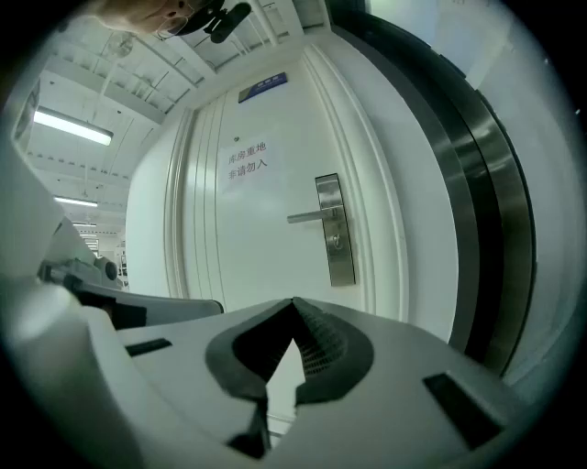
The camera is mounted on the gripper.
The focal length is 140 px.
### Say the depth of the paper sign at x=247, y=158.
52.5 cm

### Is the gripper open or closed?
It looks closed.

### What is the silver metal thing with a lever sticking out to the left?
It is a door handle on a metal lock plate.

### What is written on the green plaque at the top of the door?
The plaque is blue, not green.

